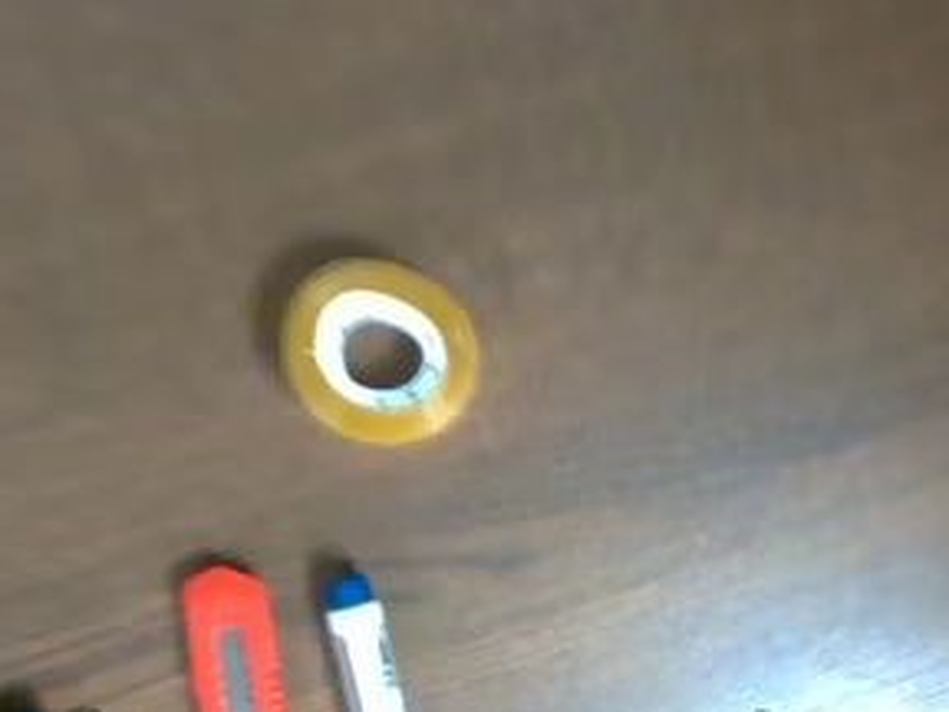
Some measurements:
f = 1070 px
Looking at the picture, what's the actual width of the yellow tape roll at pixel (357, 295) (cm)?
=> It measures about 5.9 centimeters.
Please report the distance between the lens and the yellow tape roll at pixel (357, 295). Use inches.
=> I'd estimate 12.6 inches.
